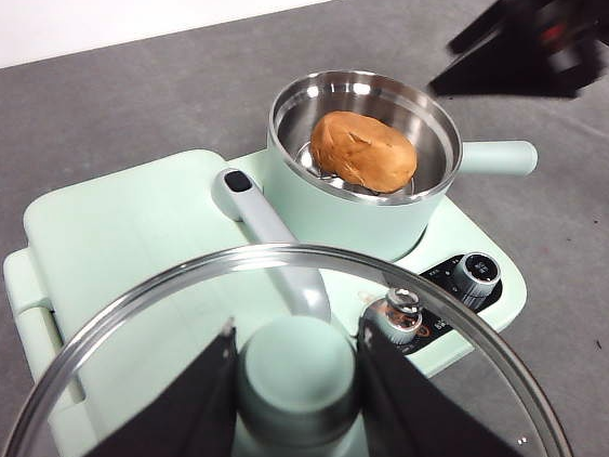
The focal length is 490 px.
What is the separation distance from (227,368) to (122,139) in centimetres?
50.0

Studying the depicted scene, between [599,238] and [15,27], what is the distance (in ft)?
2.344

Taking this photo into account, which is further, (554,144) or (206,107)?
(554,144)

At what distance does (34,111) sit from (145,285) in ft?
1.602

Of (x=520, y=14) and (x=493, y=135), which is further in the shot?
(x=493, y=135)

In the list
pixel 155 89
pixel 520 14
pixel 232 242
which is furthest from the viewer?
pixel 155 89

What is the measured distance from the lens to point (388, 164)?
1.251 ft

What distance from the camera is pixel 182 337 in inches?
12.68

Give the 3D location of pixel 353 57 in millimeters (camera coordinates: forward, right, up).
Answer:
(709, 70, 246)

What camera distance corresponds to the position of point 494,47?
0.300m

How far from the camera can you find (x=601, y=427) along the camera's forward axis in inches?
16.23

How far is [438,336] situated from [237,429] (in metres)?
0.293

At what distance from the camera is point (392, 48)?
2.423 feet

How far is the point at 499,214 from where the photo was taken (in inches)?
21.67

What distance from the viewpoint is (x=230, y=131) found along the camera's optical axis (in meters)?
0.579

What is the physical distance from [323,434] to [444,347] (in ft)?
0.964

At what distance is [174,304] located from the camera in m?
0.336

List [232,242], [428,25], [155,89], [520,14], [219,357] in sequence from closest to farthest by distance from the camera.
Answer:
[219,357], [520,14], [232,242], [155,89], [428,25]

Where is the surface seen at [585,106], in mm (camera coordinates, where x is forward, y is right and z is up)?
(705, 399, 173)

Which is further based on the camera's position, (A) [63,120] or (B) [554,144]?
(B) [554,144]

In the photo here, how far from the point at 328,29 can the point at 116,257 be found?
539mm

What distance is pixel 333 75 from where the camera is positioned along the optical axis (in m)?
0.437

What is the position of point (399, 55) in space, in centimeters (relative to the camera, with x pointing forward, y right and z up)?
(72.8, 14.1, 25.6)
